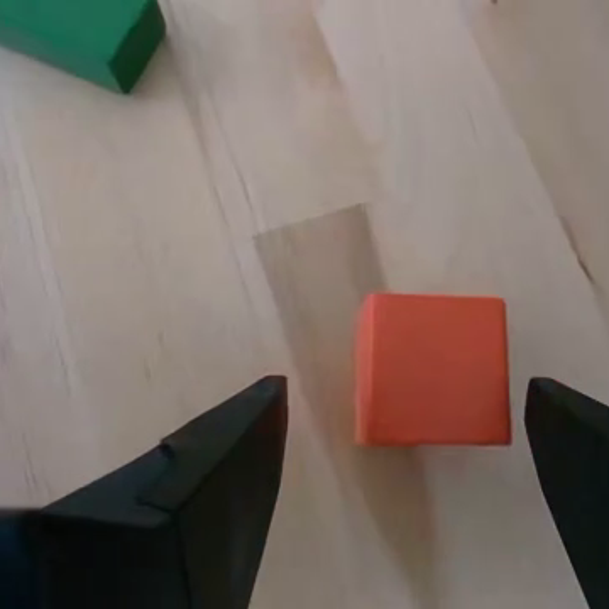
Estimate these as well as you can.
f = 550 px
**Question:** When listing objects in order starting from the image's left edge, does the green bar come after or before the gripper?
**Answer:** Before

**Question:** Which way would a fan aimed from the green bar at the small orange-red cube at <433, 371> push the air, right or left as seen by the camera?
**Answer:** Right

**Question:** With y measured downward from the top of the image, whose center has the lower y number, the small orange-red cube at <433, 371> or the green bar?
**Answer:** The green bar

